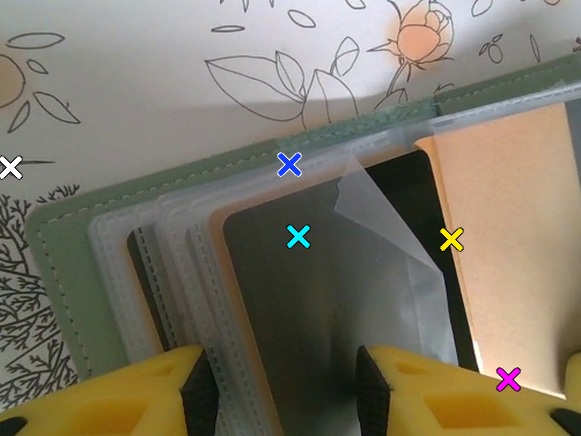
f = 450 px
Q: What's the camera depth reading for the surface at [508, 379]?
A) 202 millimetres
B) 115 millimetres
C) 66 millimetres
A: B)
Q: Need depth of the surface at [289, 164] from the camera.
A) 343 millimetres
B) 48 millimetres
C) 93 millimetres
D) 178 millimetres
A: C)
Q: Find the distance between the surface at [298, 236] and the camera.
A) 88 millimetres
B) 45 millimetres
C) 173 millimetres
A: A)
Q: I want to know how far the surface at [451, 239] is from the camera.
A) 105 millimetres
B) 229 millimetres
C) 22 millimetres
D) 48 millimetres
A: A)
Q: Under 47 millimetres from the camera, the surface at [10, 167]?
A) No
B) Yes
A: A)
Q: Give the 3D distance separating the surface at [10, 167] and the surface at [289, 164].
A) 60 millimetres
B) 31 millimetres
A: A)
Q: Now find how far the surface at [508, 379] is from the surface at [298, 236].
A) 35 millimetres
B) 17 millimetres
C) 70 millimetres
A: C)
